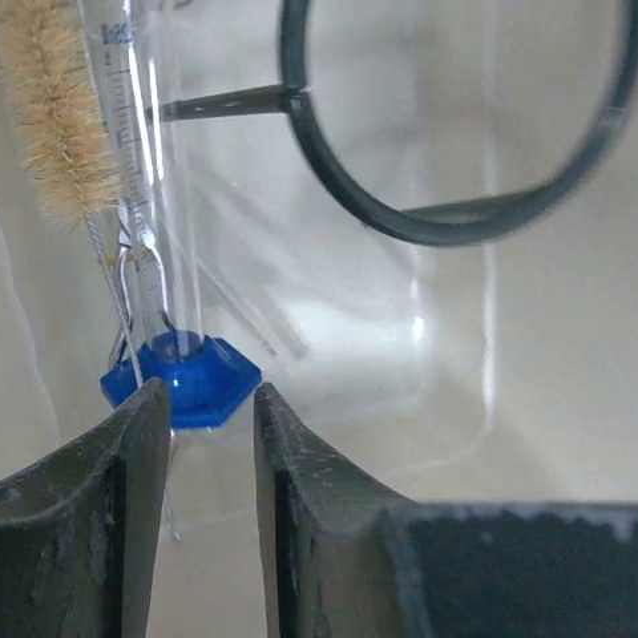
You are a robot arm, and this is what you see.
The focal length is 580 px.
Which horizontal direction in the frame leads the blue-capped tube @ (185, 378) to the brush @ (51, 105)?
left
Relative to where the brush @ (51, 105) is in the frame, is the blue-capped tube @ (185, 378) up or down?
down
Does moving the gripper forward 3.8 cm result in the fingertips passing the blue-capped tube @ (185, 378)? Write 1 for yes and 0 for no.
1
